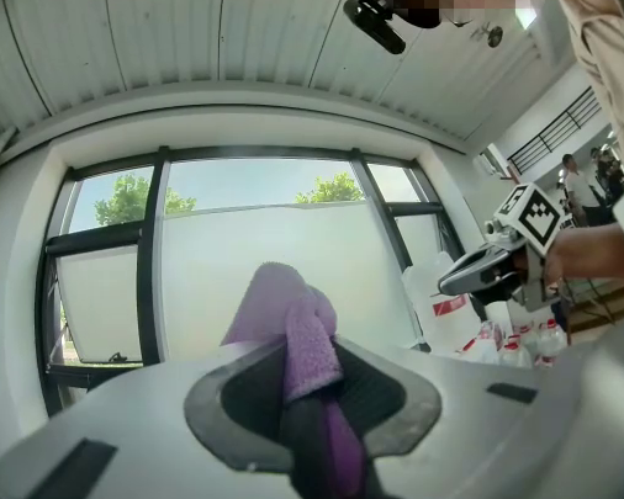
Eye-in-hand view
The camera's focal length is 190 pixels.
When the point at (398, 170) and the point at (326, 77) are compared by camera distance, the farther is the point at (398, 170).
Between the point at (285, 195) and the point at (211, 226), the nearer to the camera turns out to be the point at (211, 226).
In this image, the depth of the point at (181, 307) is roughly ninety-one centimetres.
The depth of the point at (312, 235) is one hundred thirty-one centimetres.
